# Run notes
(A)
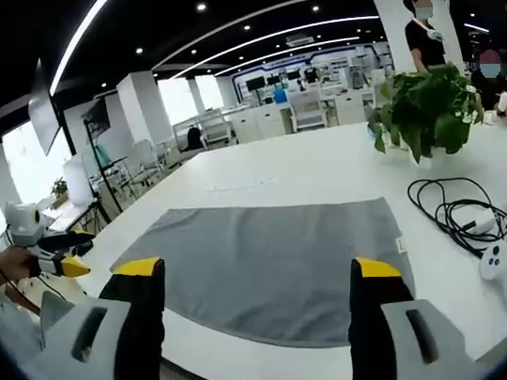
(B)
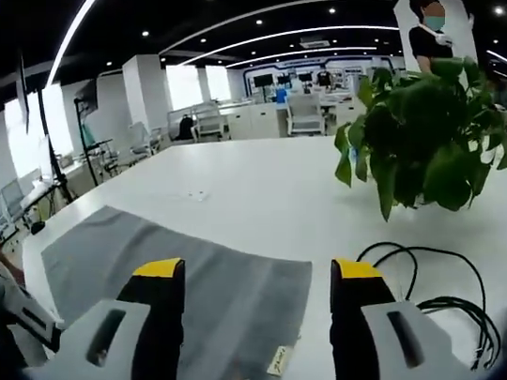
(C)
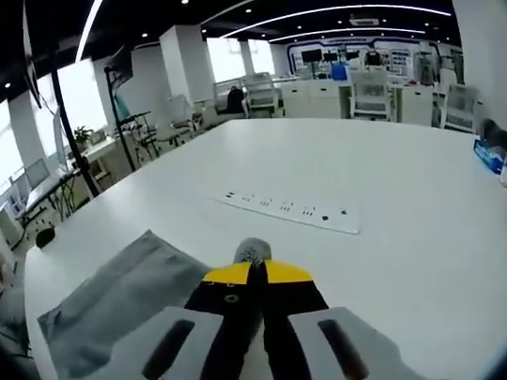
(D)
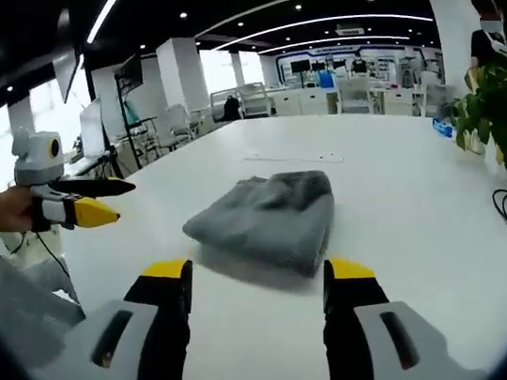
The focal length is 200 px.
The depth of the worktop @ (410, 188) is 293 millimetres.
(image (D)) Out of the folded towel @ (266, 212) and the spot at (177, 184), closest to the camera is the folded towel @ (266, 212).
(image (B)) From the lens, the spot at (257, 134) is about 2829 millimetres away.
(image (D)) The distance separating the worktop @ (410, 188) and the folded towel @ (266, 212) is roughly 286 millimetres.
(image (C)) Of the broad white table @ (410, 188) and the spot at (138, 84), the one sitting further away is the spot at (138, 84).
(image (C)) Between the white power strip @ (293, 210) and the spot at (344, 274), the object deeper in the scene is the white power strip @ (293, 210).
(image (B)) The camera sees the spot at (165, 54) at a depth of 4236 millimetres.
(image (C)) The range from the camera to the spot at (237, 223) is 334 millimetres.
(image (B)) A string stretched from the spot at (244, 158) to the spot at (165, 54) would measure 5600 millimetres.
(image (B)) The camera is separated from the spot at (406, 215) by 316 millimetres.
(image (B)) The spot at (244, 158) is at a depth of 805 millimetres.
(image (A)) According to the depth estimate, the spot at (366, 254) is 306 millimetres from the camera.
